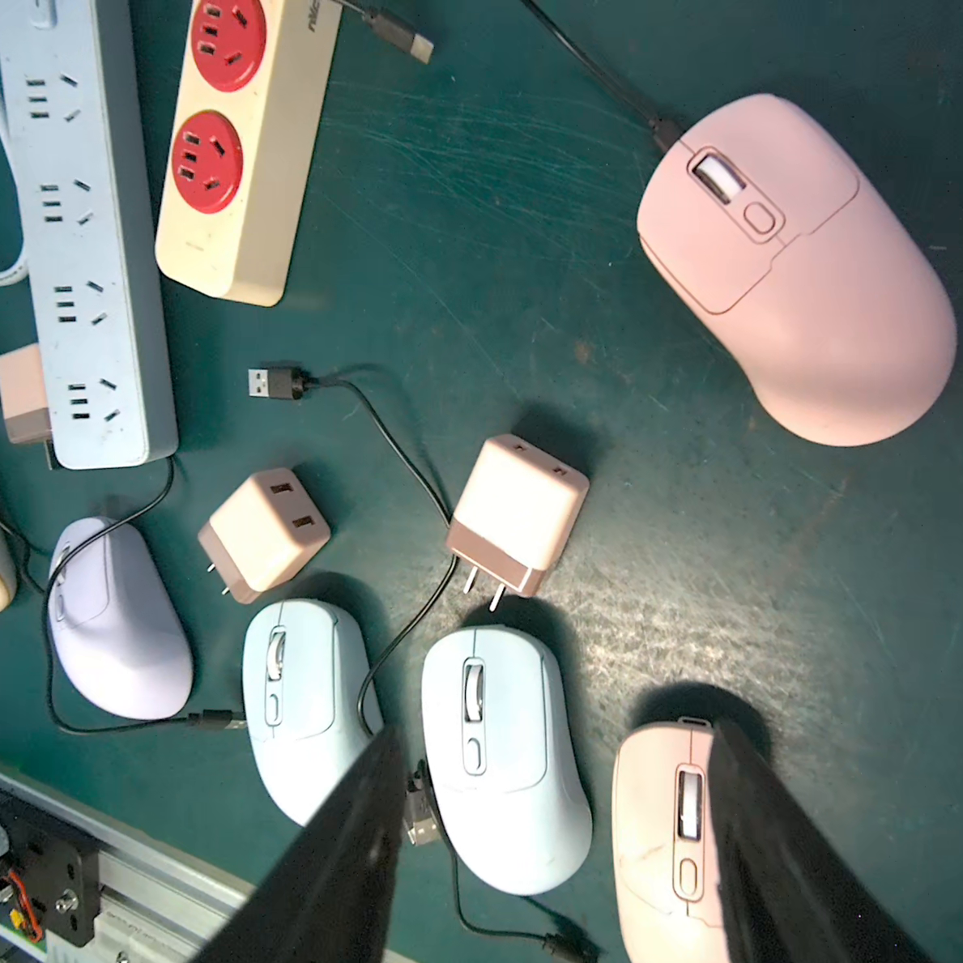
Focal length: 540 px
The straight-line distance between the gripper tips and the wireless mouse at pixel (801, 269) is 14 cm.
